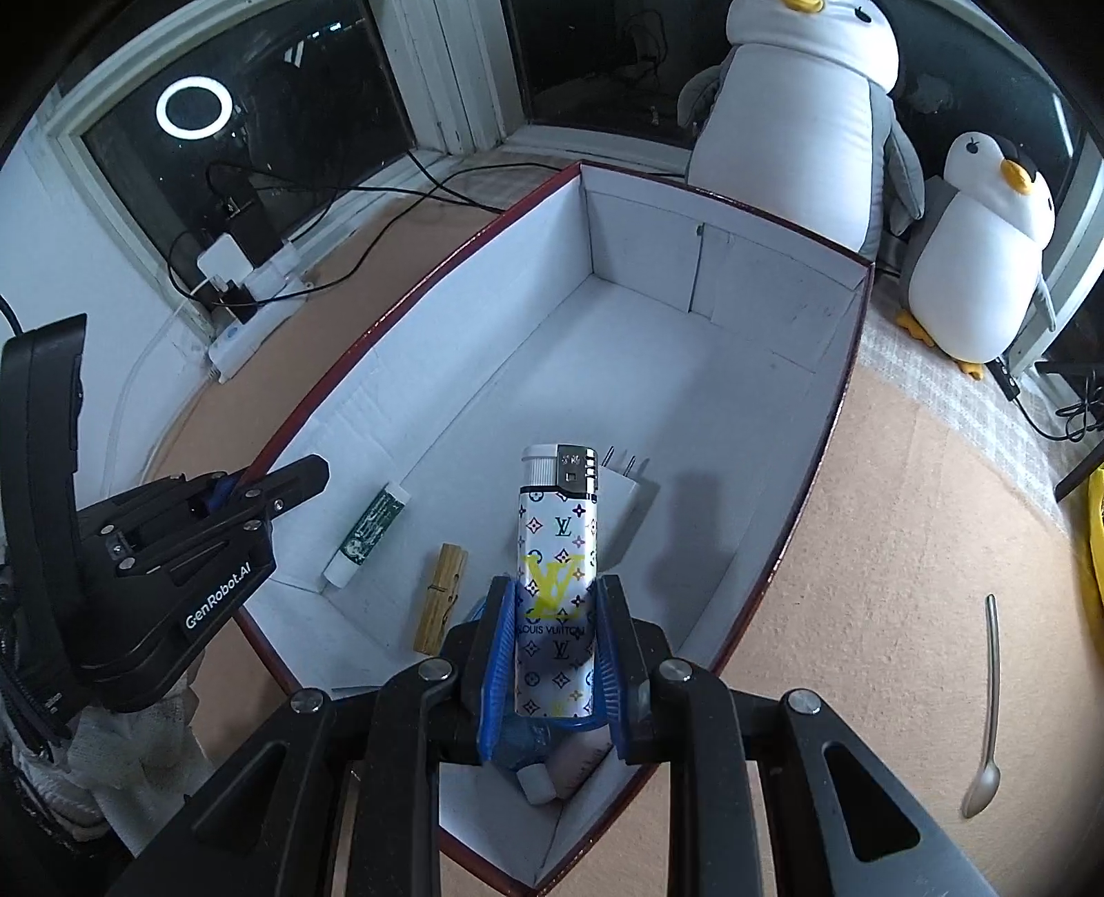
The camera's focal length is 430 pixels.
width of the patterned lighter?
Answer: Looks like 2.0 cm.
